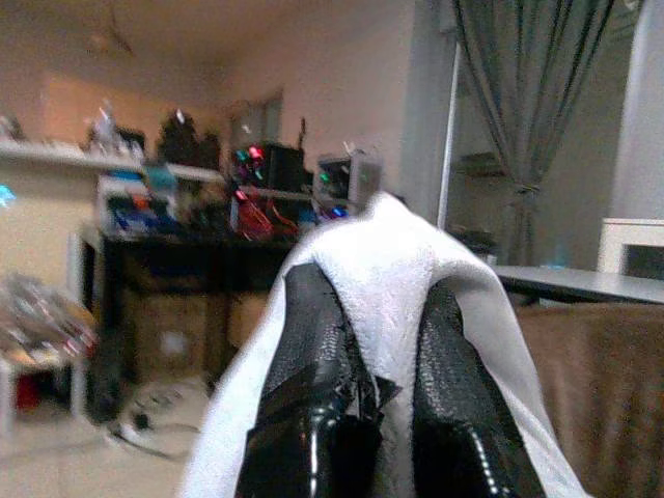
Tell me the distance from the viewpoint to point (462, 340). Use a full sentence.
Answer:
The distance from the camera to point (462, 340) is 6.4 cm.
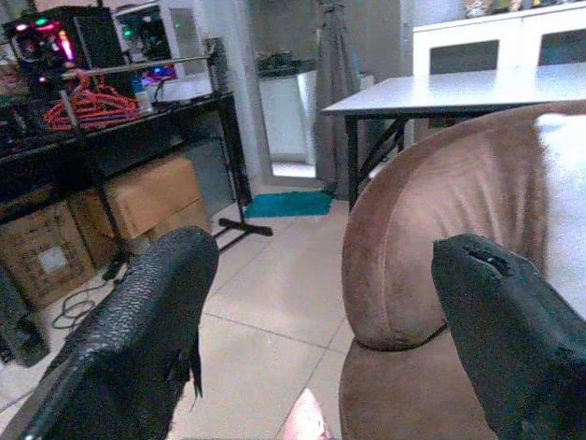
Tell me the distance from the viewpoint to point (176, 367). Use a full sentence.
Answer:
The distance from the camera to point (176, 367) is 7.2 cm.
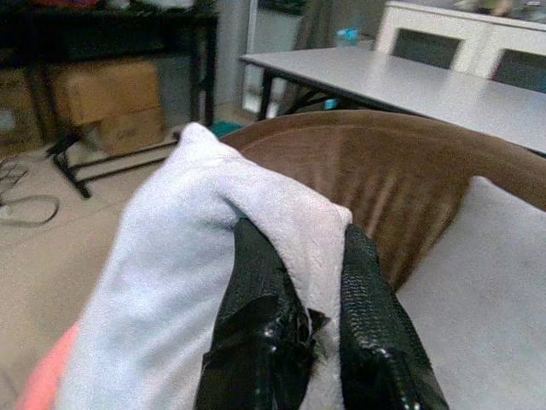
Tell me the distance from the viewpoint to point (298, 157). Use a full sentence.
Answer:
The distance from the camera to point (298, 157) is 62.8 cm.
